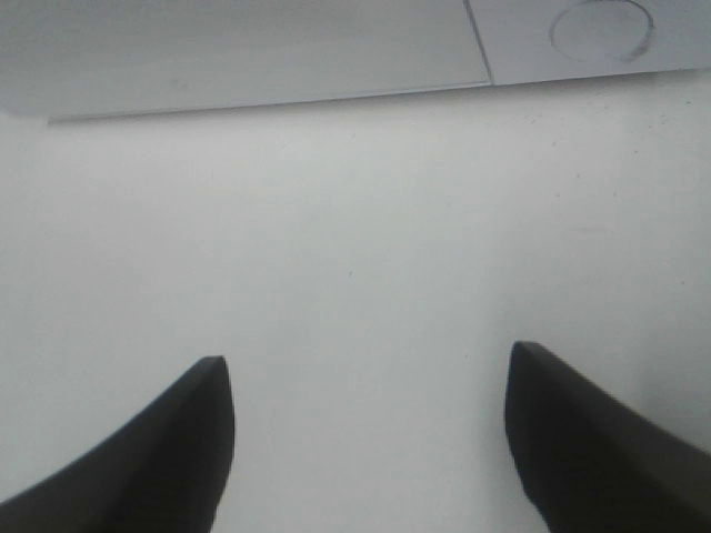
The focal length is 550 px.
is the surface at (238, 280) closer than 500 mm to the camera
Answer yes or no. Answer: yes
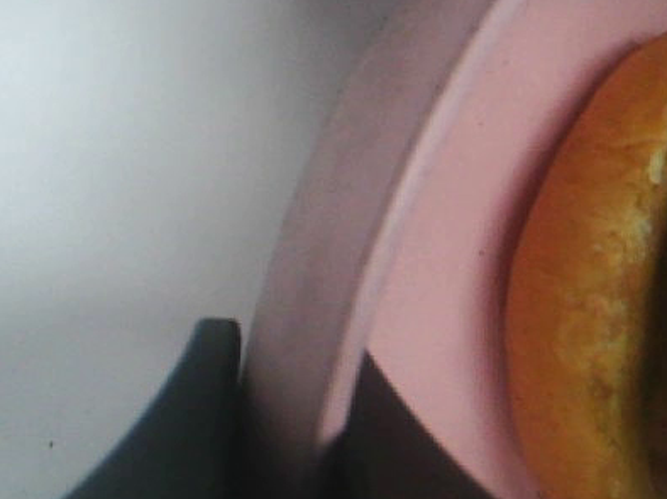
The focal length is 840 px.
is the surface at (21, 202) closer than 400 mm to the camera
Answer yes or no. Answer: yes
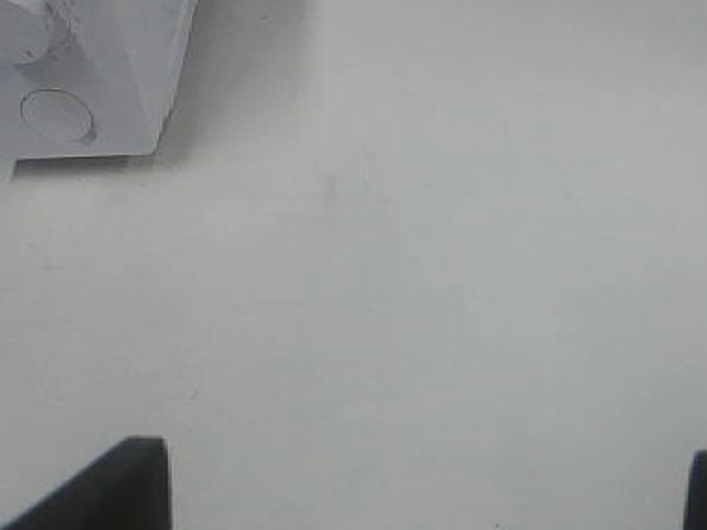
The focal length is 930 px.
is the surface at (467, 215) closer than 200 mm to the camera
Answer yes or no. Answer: no
